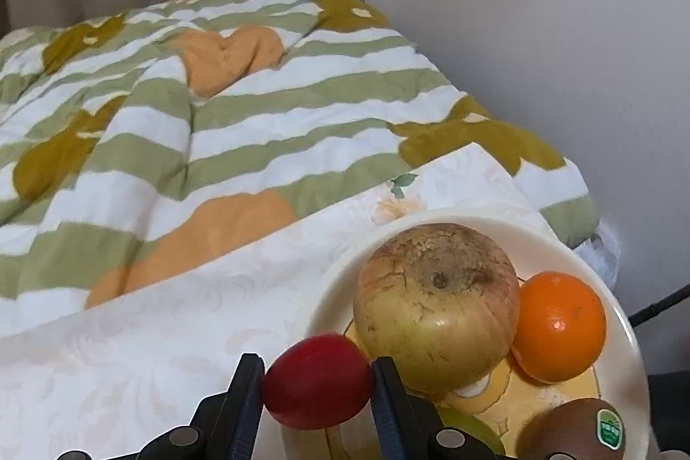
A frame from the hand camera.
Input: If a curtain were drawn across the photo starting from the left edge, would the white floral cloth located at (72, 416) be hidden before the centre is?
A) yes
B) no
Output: A) yes
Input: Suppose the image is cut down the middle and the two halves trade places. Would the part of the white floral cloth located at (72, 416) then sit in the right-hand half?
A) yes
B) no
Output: A) yes
